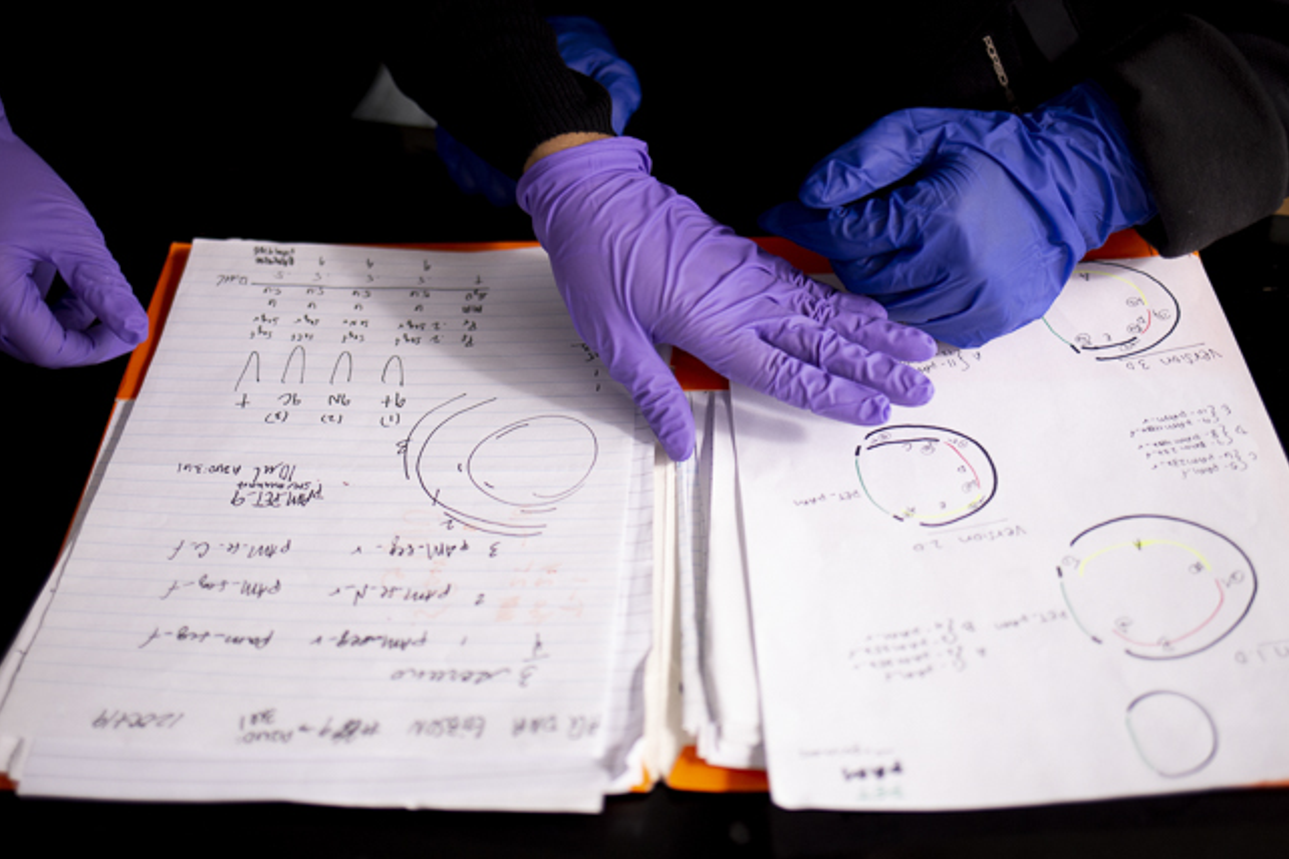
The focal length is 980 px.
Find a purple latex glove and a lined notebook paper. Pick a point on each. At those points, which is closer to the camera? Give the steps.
Purple latex glove: pixel (705, 298), depth ≈ 41.2 cm
Lined notebook paper: pixel (348, 548), depth ≈ 36.6 cm
Compare the depths: 36.6 < 41.2
Closer: lined notebook paper
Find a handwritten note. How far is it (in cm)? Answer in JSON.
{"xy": [1053, 577], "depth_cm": 34.2}
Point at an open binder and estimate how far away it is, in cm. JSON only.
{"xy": [647, 573], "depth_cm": 35.5}
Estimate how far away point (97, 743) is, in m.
0.323
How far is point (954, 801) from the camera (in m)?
0.302
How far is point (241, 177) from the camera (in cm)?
51.0
